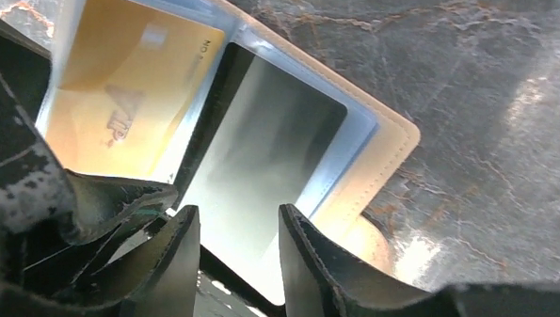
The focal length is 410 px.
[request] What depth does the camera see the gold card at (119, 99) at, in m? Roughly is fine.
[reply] 0.16 m
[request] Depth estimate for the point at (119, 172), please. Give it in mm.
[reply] 181 mm
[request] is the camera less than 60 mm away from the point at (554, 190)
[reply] Nope
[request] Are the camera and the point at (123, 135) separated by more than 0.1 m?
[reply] Yep
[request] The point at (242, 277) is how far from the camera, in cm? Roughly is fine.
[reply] 20 cm
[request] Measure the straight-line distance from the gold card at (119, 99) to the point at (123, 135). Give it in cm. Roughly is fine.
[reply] 2 cm
